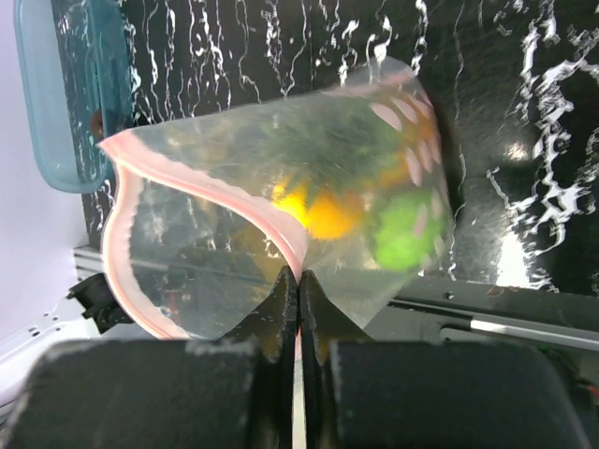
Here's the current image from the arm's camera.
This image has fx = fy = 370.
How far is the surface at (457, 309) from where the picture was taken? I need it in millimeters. ~421 millimeters.
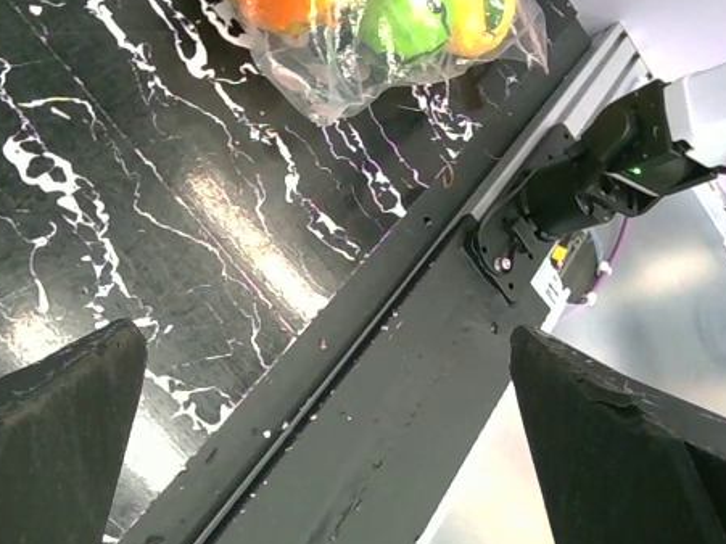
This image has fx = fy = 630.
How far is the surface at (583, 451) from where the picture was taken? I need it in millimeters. ~109 millimeters.
